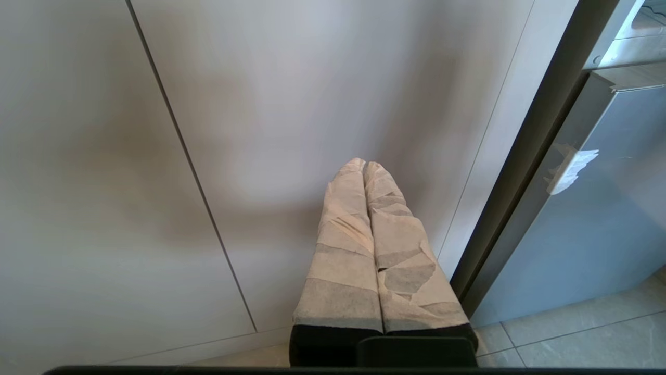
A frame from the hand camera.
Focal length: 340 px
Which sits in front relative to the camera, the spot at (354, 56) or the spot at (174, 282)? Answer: the spot at (354, 56)
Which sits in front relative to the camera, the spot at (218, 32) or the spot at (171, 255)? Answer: the spot at (218, 32)
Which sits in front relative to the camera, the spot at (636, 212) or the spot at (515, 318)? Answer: the spot at (636, 212)
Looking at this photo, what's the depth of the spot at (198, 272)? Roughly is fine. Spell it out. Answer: sixty-one centimetres
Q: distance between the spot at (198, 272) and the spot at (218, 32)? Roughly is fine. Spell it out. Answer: forty-three centimetres
